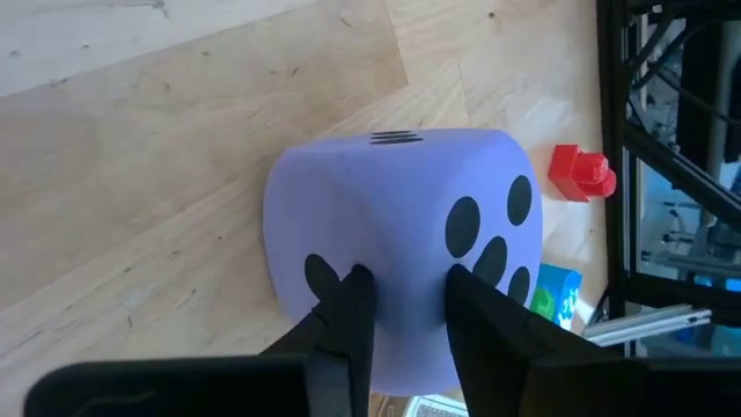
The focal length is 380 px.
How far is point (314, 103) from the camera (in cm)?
14.2
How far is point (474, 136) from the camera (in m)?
0.113
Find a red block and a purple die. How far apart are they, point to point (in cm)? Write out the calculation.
Red block: pixel (582, 175), depth ≈ 30.0 cm
Purple die: pixel (408, 202), depth ≈ 9.3 cm
Gap in the image plane ≈ 16.2 cm
Depth gap = 30.0 − 9.3 = 20.7 cm
Total distance = √(gap in the image plane² + depth gap²) = √(16.2² + 20.7²) = 26.3 cm
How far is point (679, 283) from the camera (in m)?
0.458
